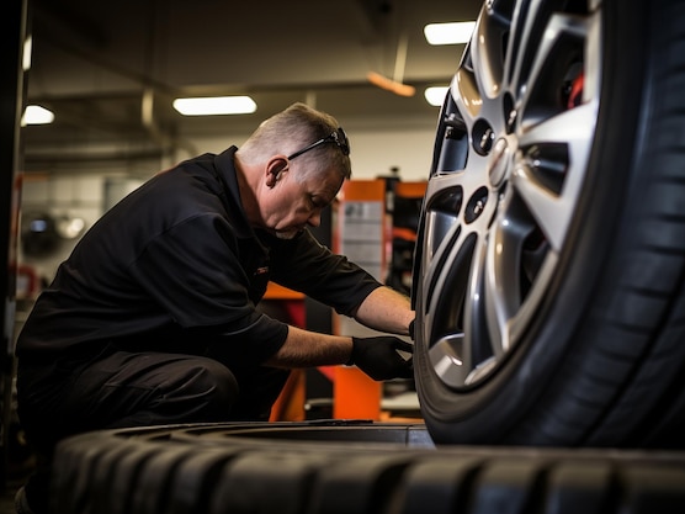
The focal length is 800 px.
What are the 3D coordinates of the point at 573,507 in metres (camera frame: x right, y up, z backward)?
(0.15, -0.16, -0.50)

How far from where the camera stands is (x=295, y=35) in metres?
8.56

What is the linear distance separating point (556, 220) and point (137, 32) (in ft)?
27.7

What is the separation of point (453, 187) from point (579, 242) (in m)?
0.48

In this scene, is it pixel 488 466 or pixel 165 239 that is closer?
pixel 488 466

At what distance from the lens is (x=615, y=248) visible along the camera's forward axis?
2.06ft

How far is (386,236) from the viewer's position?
397 centimetres

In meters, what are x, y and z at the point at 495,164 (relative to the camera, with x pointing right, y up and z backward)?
(0.18, 0.11, -0.94)

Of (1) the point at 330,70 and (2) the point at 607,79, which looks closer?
(2) the point at 607,79

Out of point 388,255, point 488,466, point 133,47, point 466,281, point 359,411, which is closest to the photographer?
point 488,466

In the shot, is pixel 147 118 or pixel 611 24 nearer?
pixel 611 24

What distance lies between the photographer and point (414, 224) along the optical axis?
4.85 m

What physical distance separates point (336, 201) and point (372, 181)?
0.81 feet

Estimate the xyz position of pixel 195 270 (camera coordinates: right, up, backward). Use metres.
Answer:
(-0.28, -0.03, -1.52)

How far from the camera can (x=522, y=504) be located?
513mm

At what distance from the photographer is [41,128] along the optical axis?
36.4 ft

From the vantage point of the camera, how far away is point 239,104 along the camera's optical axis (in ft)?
29.8

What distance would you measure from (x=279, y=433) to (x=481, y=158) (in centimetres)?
51

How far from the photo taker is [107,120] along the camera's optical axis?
10983 mm

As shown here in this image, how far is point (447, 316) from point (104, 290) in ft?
2.64

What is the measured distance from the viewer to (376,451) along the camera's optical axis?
653 mm

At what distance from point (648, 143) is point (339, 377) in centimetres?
282

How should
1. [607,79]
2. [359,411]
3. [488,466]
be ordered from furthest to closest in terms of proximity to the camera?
[359,411], [607,79], [488,466]
